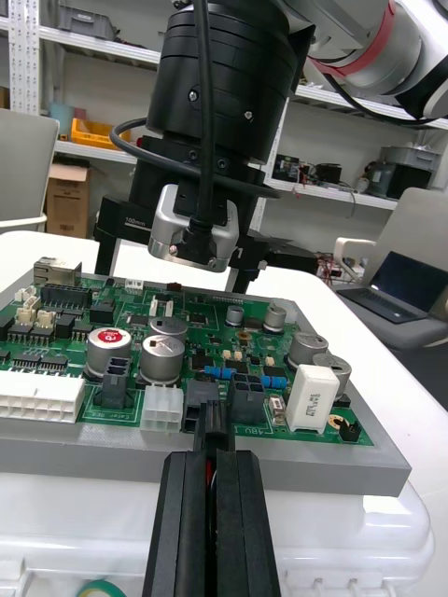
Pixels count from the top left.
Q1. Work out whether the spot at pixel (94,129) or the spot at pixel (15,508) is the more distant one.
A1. I'd go with the spot at pixel (94,129).

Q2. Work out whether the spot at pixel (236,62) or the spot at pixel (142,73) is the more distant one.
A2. I'd go with the spot at pixel (142,73).

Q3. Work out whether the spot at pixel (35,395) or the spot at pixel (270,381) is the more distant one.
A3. I'd go with the spot at pixel (270,381).

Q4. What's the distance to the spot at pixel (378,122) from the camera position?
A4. The camera is 111.9 inches from the spot at pixel (378,122).

